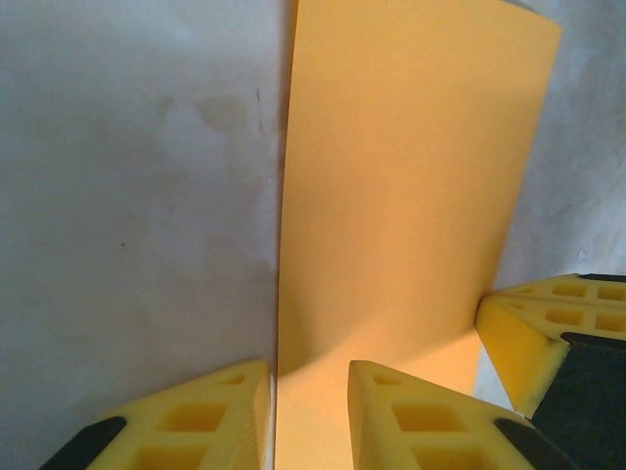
distance camera point (545, 370)
A rough figure will do.

11 centimetres.

Does the paper @ (410, 176) or point (46, 447) sit farther from the camera?

The paper @ (410, 176).

Tell me which of point (245, 206) and point (514, 352) is more distant from the lens.

Point (514, 352).

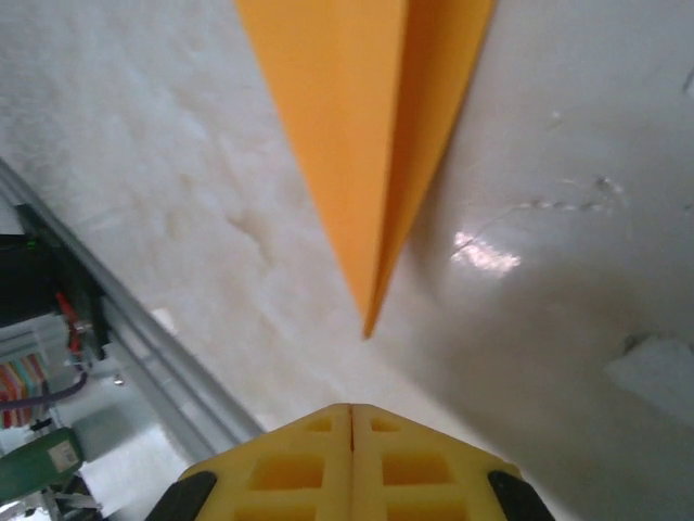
distance camera point (50, 98)
A rough figure will do.

26 centimetres.

Does point (17, 180) or the grey rail @ (164, 364) sit farther from the camera?

Point (17, 180).

Tell me which of point (374, 469) and point (157, 149) is more distant from the lens.

Point (157, 149).

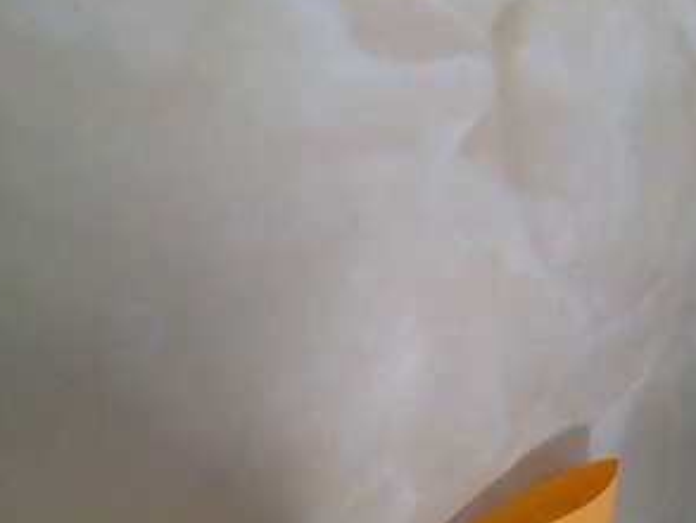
distance camera point (224, 479)
A rough figure will do.

8 centimetres.

Does point (685, 5) or point (312, 243) sit farther from the camera?

Point (685, 5).

Tell me which of point (457, 3) and point (668, 360) is more distant from the lens.

Point (668, 360).

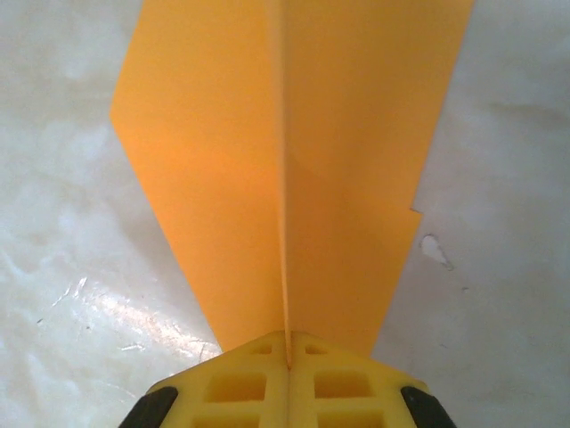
distance camera the paper plane @ (285, 178)
A rough figure will do.

10 centimetres.

